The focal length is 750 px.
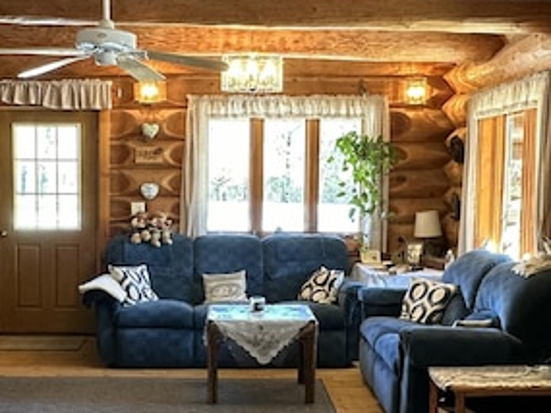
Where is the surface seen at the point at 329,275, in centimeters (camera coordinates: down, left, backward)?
(58, -45, -640)

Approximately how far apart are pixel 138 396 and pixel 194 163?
8.03ft

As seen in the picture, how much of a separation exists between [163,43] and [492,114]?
2.60 metres

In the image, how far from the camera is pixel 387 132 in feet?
22.5

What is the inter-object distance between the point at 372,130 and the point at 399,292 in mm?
1779

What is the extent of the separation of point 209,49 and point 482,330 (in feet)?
9.72

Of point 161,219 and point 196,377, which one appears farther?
point 161,219

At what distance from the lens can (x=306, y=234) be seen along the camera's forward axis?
22.4ft

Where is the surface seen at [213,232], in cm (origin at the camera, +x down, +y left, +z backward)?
(24, 58, -687)

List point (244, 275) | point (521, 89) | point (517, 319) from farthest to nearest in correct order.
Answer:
point (244, 275), point (521, 89), point (517, 319)

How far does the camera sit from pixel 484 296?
499 centimetres

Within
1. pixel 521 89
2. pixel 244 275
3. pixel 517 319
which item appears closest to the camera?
pixel 517 319

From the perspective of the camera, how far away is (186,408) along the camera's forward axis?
4.77 metres

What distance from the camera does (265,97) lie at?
6824 mm

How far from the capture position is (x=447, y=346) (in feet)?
14.2

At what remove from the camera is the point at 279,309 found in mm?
5363

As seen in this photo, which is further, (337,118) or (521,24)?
(337,118)

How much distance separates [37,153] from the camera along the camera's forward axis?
6759 millimetres

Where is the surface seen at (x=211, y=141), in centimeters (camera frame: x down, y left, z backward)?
(-59, 59, -689)

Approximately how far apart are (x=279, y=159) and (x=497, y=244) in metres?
2.14

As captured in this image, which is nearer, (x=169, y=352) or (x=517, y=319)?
(x=517, y=319)

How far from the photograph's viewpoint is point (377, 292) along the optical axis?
570 cm

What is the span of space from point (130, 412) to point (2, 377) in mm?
1334
